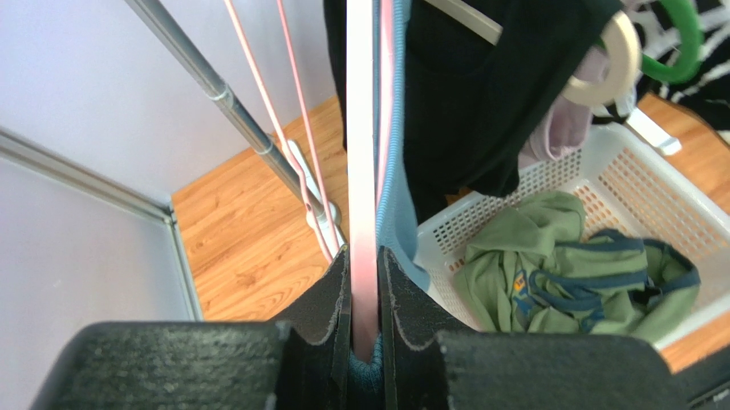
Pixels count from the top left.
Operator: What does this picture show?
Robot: A gripper is in front of a drying rack with clothes and hangers, next to a white basket holding green and dark blue fabric on a wood-look floor.
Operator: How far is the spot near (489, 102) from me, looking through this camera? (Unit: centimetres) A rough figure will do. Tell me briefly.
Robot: 36 centimeters.
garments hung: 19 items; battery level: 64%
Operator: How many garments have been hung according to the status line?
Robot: According to the status line, 19 garments have been hung.
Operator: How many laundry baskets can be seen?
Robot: One basket
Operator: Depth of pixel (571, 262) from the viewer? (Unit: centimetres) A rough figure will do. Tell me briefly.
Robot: 48 centimeters or so.
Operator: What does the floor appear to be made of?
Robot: The floor appears to be made of wood or a wood-look laminate.
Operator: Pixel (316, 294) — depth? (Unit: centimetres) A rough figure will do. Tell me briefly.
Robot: Somewhere near 9 centimeters.
